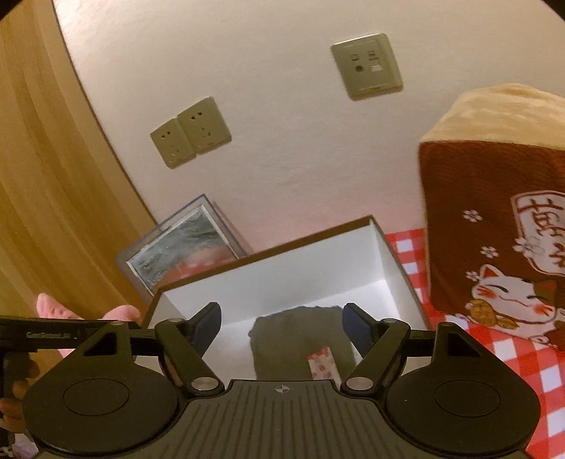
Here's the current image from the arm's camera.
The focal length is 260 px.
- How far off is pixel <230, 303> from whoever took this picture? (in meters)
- approximately 0.404 m
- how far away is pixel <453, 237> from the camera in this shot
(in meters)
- approximately 0.218 m
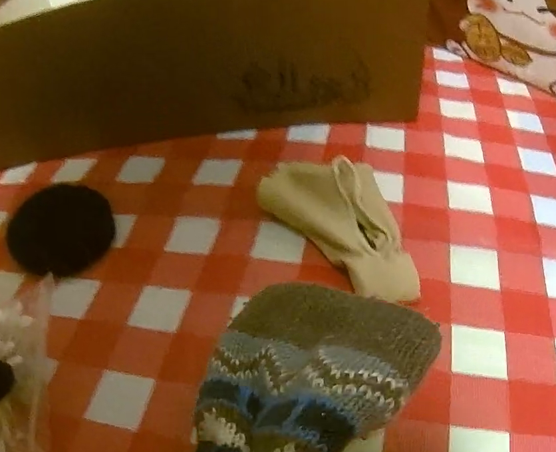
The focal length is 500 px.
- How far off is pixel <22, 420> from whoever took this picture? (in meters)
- approximately 0.188 m
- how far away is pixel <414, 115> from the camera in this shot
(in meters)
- approximately 0.353 m
